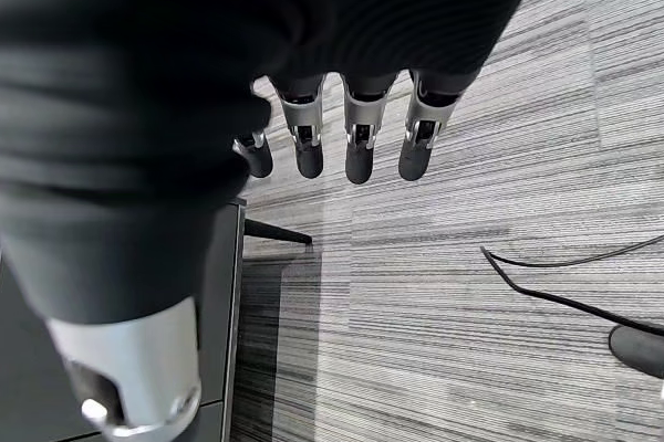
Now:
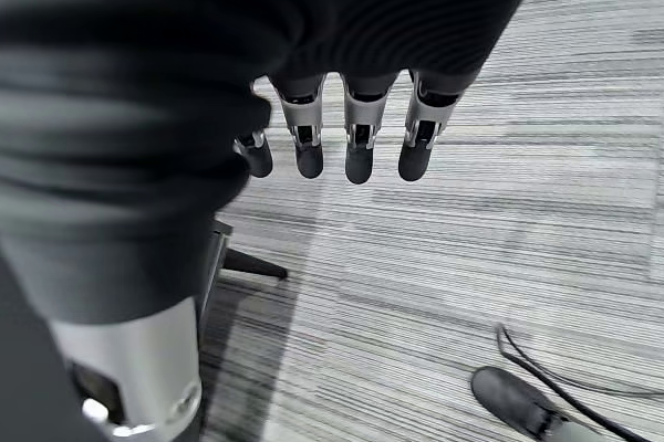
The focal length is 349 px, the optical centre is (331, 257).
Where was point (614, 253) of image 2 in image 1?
[566, 136]
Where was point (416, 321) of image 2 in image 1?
[414, 246]
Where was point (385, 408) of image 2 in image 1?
[403, 322]
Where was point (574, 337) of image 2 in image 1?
[545, 219]
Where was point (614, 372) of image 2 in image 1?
[586, 239]
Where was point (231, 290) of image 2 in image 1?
[273, 264]
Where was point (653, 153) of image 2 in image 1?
[583, 36]
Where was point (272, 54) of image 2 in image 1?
on the gripper
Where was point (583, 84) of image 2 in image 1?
hidden
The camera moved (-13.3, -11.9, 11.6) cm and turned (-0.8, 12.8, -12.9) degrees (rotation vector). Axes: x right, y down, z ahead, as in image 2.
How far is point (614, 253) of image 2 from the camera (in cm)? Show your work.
Match in image 1: (566, 136)
Lens distortion: small
Without the rotation = (566, 136) rotated by (0.8, -12.8, 12.9) degrees = (485, 186)
Shift in x = 485 - 614 = -129 px
Pixels from centre = 485 - 331 = 154 px
Depth = (focal length * move right - pixels from centre * move ahead) / shift = (349 * (-13.3) - 154 * 11.6) / (-129) = (-4641.7 - 1786.4) / (-129) = -6428.1 / (-129) = 49.8 cm
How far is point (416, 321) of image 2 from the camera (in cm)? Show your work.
Match in image 1: (414, 246)
Lens distortion: small
Without the rotation = (414, 246) rotated by (0.8, -12.8, 12.9) degrees = (336, 251)
Shift in x = 336 - 416 = -80 px
Pixels from centre = 336 - 331 = 5 px
Depth = (focal length * move right - pixels from centre * move ahead) / shift = (349 * (-13.3) - 5 * 11.6) / (-80) = (-4641.7 - 58) / (-80) = -4699.7 / (-80) = 58.7 cm
